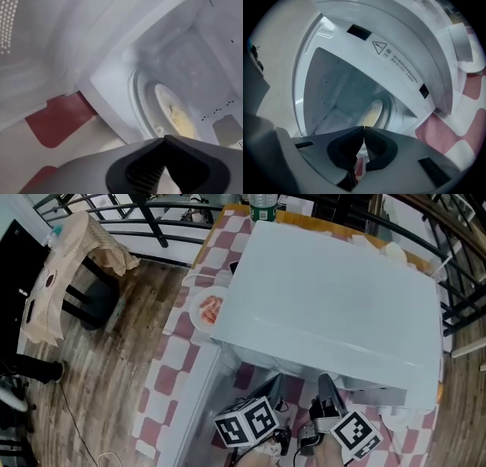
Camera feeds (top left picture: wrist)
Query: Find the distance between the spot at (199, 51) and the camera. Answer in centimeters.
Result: It's roughly 22.9 cm from the lens.
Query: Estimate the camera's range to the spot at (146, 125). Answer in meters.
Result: 0.133 m from the camera.
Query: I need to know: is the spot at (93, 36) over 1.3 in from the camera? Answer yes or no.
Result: yes
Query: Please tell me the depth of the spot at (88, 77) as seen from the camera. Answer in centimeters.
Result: The spot at (88, 77) sits about 12.4 cm away.
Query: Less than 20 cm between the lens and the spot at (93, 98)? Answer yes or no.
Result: yes
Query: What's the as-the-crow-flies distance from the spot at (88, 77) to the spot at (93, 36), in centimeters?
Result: Looks like 5.8 cm.
